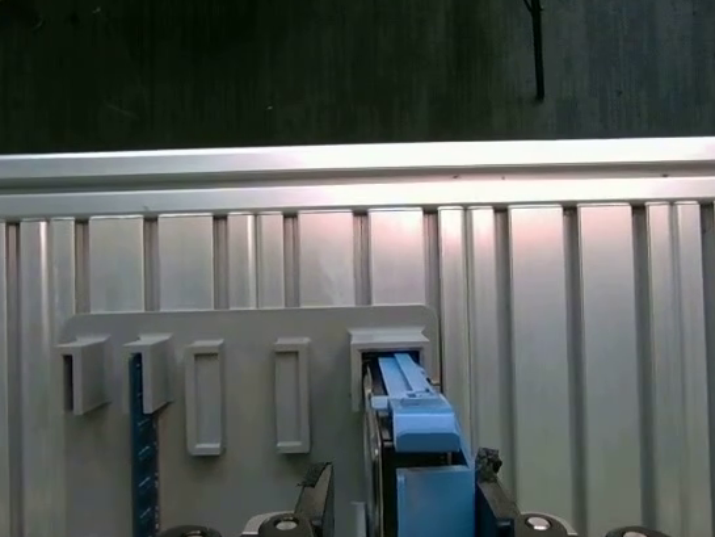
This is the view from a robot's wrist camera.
Distance of the disk at pixel <420, 423> from the lens (cm)? Tell me briefly. Looks like 13.4 cm.
What's the distance to the point at <605, 485> from the camera position (cm)? Tell me briefly. Looks like 29.0 cm.
Who's closer to the camera, the grey holder at pixel <249, 331> or the point at <223, 96>? Answer in a sentence. The nearer one is the grey holder at pixel <249, 331>.
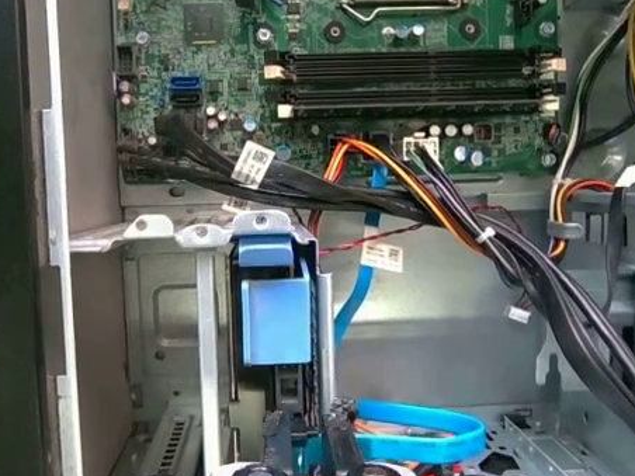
Distance of the point at <576, 209> from the lens (cm)? Tell me briefly. Looks like 29.9 cm.
What's the distance to the point at <38, 389> from the camera position (cm)? Tell me briefly. Looks like 15.0 cm.
Who's closer to the camera, the point at <609, 267> or the point at <249, 378>? Answer in a sentence. The nearer one is the point at <249, 378>.
